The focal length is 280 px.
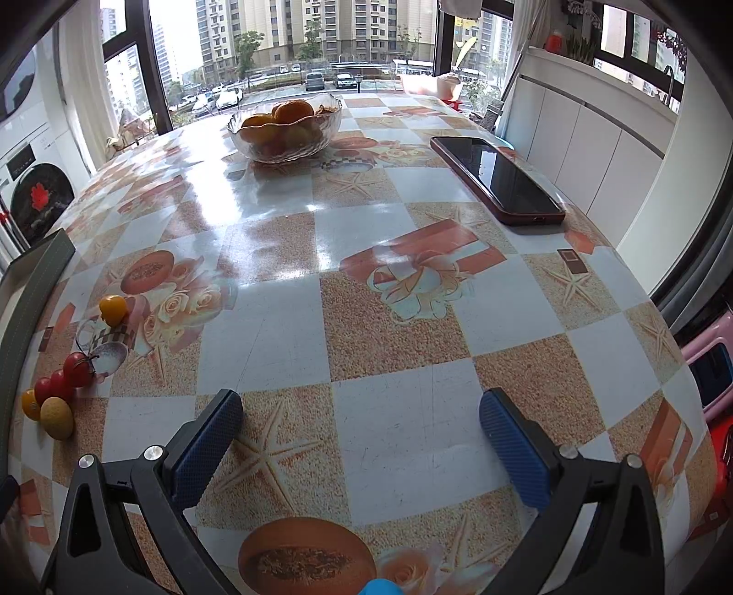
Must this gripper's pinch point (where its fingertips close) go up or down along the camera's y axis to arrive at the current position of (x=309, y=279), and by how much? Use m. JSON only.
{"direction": "up", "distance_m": 0.055}

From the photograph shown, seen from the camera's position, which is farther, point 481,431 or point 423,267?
point 423,267

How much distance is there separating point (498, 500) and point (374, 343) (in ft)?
0.30

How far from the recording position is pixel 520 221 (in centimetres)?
18.2

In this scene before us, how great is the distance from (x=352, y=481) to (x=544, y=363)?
109mm

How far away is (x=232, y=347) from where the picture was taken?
12.9 cm

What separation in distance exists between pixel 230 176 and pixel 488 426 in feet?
0.96

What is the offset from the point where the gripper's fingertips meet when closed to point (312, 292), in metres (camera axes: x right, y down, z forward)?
(-0.026, -0.047, 0.019)

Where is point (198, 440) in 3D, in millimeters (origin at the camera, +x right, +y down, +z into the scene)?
(-50, 40, 71)

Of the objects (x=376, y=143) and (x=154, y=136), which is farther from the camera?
(x=154, y=136)

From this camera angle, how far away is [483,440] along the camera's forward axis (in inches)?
4.00

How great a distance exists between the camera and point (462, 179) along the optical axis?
0.22 metres

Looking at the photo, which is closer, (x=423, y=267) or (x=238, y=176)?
(x=423, y=267)

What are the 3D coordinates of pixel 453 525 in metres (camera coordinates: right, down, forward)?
(0.036, 0.082, 0.081)

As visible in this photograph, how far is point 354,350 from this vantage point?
0.420ft

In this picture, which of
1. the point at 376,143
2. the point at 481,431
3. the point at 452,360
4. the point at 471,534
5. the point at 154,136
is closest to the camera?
the point at 471,534

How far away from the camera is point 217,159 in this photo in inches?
10.77

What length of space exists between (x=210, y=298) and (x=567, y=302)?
219mm

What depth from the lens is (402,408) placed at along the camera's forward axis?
4.40 inches

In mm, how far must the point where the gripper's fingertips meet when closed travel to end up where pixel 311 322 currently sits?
41

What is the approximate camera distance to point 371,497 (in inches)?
3.57

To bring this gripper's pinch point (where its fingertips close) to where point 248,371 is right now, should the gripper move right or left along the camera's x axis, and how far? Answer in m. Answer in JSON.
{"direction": "left", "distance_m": 0.052}

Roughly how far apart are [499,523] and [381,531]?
0.158 ft

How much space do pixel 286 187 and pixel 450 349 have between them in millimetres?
184

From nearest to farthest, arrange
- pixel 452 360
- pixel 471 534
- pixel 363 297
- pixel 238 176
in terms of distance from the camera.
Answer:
pixel 471 534
pixel 452 360
pixel 363 297
pixel 238 176

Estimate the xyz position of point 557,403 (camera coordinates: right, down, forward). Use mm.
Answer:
(97, 44, 108)

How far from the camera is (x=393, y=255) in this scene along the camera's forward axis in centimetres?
16.4
